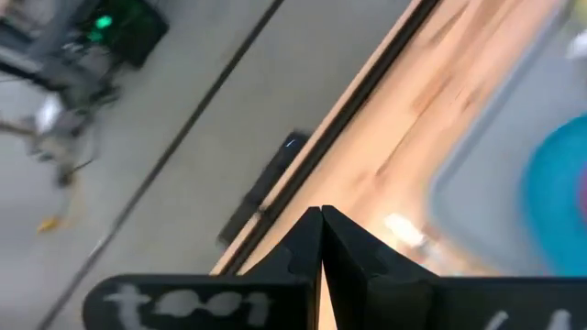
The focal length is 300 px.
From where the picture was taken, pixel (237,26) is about 2.14 meters away.
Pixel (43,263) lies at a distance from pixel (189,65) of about 1.91 meters.
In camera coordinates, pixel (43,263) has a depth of 2.29 meters.
